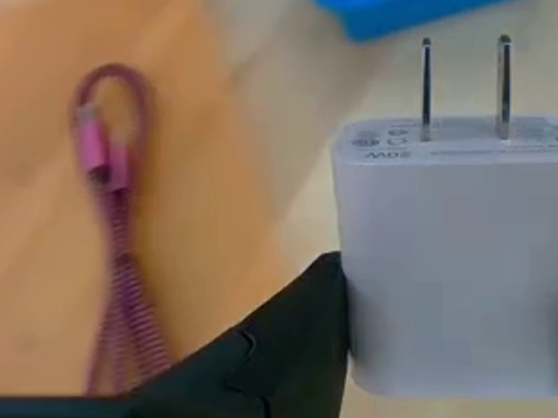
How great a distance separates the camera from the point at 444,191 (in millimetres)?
81

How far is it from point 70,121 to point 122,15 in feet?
0.165

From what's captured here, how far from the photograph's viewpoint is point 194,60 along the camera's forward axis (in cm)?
25.1

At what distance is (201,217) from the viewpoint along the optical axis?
9.36 inches

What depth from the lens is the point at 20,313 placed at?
241 millimetres

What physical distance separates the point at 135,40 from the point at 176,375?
21.5cm

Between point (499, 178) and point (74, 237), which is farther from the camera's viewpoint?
point (74, 237)

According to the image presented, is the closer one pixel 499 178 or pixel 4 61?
pixel 499 178

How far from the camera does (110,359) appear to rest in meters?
0.230

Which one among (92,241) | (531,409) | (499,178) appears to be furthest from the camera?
(92,241)

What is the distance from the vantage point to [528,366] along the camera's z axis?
90 millimetres

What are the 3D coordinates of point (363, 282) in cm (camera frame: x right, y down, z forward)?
(1.3, 1.1, 9.0)

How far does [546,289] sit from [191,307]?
16.6 centimetres

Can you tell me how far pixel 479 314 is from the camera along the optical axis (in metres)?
0.087

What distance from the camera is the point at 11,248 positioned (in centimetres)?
24.6

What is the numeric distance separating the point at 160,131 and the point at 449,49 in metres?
0.125

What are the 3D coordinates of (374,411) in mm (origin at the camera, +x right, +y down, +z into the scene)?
(36, 75, 216)

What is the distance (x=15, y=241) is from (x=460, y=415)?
18.2cm

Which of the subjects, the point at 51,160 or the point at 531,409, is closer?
the point at 531,409

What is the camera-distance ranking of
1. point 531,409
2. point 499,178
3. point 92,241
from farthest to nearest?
point 92,241, point 531,409, point 499,178

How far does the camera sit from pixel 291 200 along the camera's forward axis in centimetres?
23.5

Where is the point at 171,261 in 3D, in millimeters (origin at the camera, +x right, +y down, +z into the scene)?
(-40, 20, 236)

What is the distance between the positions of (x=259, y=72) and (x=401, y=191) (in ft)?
0.573
